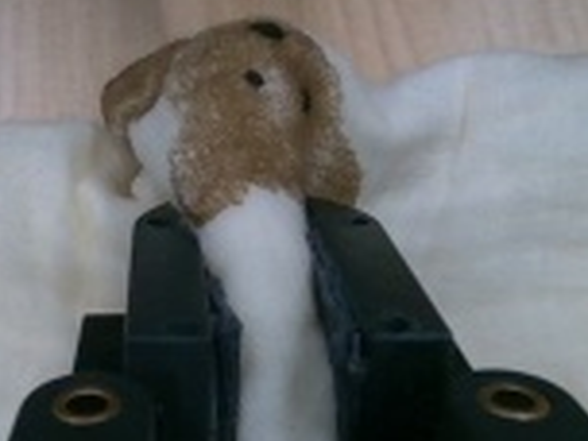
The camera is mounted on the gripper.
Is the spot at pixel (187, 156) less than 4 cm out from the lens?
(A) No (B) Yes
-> A
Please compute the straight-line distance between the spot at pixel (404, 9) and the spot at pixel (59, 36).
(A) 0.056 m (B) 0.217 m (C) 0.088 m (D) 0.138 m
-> A
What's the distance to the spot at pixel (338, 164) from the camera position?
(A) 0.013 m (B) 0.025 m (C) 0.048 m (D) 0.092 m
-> D
